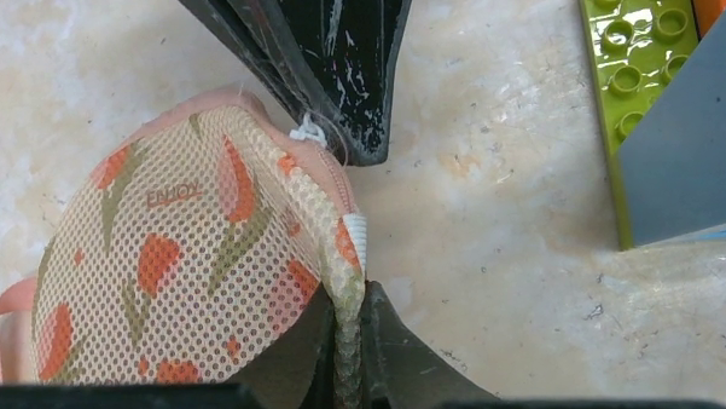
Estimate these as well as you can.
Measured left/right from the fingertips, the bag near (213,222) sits 46 millimetres left.
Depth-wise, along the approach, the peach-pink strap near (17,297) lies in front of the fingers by 55 millimetres.
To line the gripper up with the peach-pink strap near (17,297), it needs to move 163 millimetres left.
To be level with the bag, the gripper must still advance 32 millimetres.
